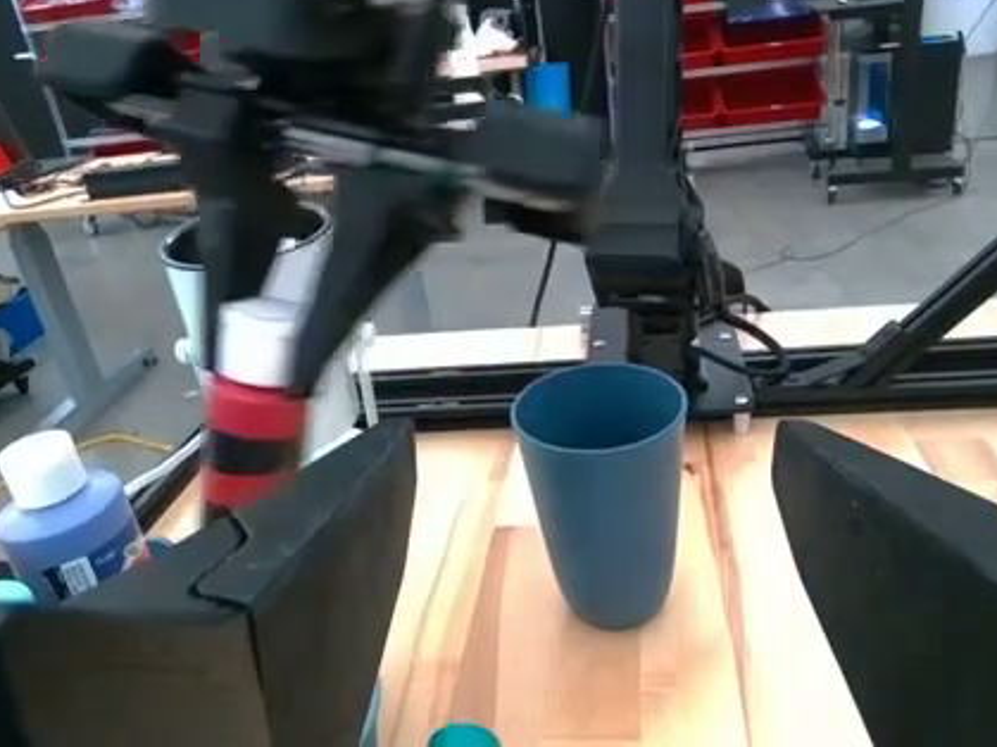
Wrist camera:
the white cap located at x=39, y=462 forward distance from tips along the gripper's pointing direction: 18 centimeters
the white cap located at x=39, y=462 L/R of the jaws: left
